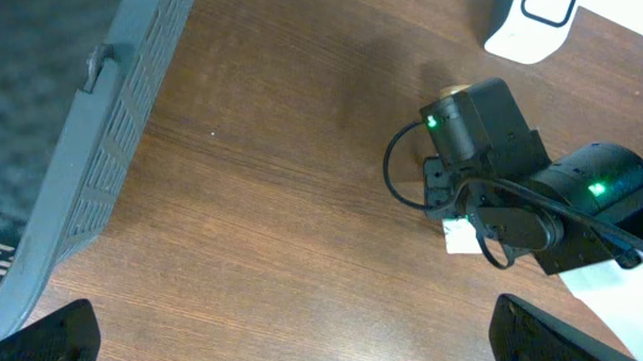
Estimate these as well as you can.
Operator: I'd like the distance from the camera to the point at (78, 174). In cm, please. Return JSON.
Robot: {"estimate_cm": 19.3}
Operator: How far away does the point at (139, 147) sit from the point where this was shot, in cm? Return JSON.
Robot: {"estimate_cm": 44.6}
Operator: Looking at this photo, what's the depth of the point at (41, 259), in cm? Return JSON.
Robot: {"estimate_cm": 18.3}
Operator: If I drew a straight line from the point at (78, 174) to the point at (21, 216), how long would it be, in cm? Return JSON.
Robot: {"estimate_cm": 28.6}
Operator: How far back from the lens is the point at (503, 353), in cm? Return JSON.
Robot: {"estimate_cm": 9.1}
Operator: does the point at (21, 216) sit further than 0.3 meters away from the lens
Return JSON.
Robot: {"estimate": true}
